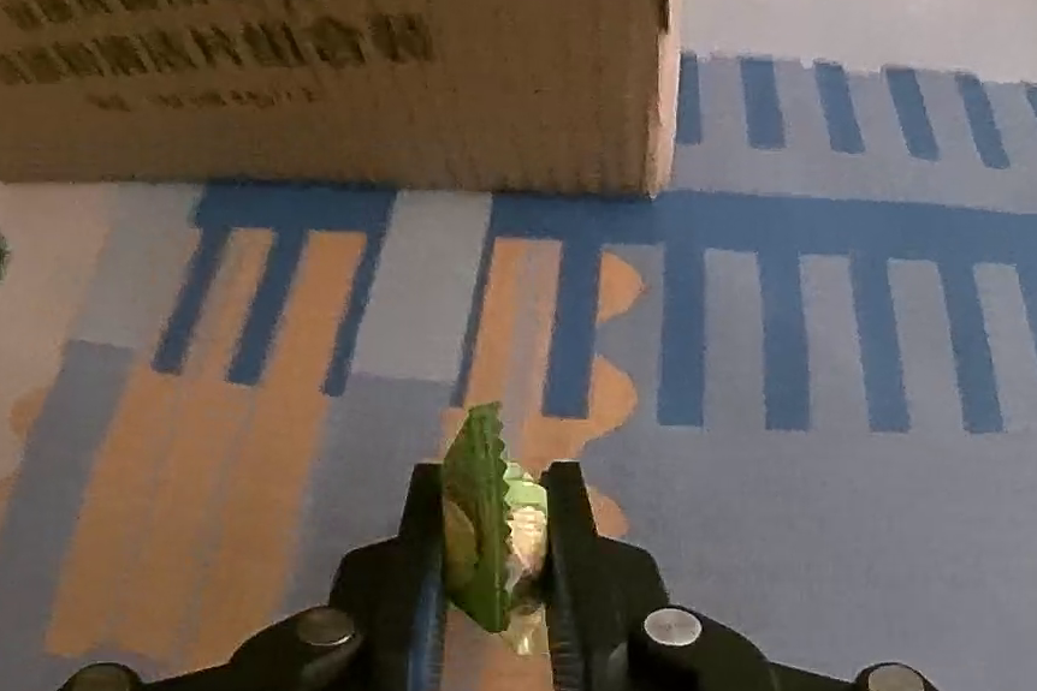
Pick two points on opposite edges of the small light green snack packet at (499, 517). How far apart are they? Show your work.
True span ≈ 1.5 cm
Edge pixels: (444, 519), (547, 516)
Span in the image = √((547 − 444)² + (519 − 516)²) = 103 px
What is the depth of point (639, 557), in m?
0.093
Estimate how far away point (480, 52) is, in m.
0.144
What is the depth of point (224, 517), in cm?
15.0
